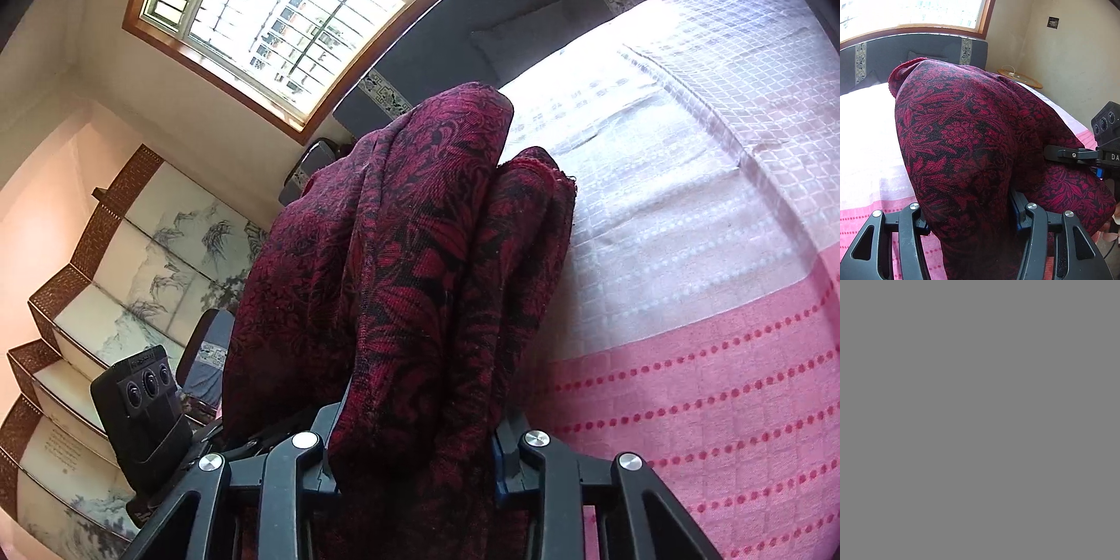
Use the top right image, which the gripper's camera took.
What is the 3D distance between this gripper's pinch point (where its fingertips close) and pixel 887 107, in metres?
0.279

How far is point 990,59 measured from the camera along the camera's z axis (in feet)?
4.809

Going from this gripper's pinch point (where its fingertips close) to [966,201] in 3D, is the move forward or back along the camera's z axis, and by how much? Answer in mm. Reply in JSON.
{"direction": "back", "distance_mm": 68}

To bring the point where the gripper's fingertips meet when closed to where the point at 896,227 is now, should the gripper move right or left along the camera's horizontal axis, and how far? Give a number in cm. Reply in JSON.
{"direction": "left", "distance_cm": 4.2}

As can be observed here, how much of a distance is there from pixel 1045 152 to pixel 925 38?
49.69 inches

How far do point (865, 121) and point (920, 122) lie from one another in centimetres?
25.9

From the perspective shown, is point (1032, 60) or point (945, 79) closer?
point (945, 79)

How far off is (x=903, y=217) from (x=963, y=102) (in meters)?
0.077

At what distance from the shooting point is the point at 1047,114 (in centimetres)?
14.0

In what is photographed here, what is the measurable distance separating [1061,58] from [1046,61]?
229 mm

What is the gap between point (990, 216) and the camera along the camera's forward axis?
2.63 inches

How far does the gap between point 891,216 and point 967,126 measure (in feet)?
0.247

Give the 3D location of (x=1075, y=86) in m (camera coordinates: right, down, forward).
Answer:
(1.099, -0.627, 1.147)

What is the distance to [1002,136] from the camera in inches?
3.06

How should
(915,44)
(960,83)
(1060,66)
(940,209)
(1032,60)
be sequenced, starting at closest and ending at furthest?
(940,209), (960,83), (915,44), (1060,66), (1032,60)

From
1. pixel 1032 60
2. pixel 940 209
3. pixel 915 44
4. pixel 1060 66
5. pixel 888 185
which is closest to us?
pixel 940 209

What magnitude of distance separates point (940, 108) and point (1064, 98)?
169.5cm

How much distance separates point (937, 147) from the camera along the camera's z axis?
2.54 inches

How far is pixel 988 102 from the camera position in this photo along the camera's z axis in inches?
3.18

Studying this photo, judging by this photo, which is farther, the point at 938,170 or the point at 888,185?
the point at 888,185

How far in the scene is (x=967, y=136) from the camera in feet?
0.222

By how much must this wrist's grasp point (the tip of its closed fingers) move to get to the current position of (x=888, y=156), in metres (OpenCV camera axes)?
(-0.132, -0.016, 0.039)

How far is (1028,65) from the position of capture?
5.269ft

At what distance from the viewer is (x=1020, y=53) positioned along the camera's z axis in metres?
1.606

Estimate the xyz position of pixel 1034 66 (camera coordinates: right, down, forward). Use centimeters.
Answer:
(77.0, -102.7, 152.1)

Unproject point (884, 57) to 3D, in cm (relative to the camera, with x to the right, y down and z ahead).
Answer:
(-77.7, -70.8, 73.5)

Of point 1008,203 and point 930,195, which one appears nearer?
point 930,195
